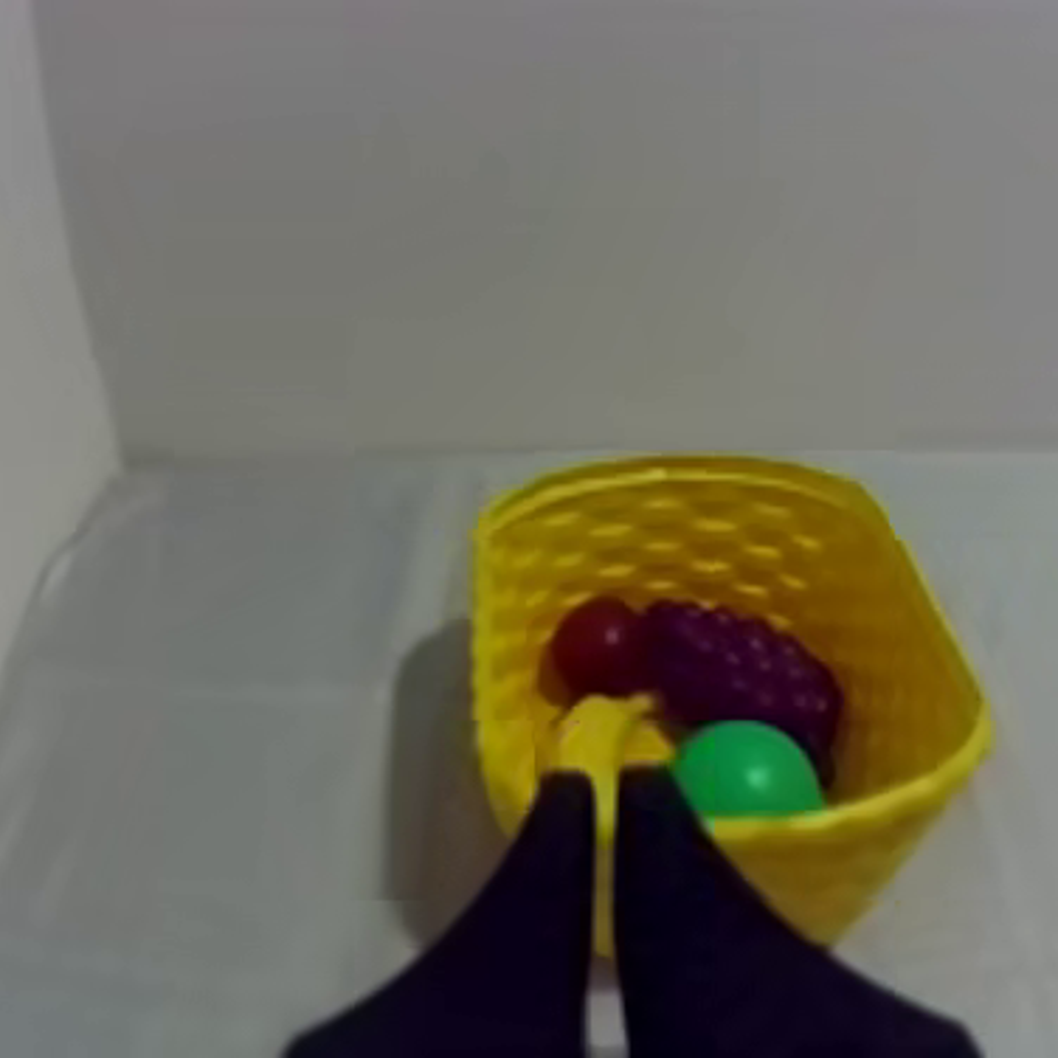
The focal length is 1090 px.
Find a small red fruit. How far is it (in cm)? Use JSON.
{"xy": [595, 648], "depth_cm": 51.8}
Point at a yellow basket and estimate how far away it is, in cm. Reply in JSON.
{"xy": [752, 533], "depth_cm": 53.3}
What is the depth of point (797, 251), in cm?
66.3
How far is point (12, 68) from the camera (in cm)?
56.4
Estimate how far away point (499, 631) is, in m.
0.480
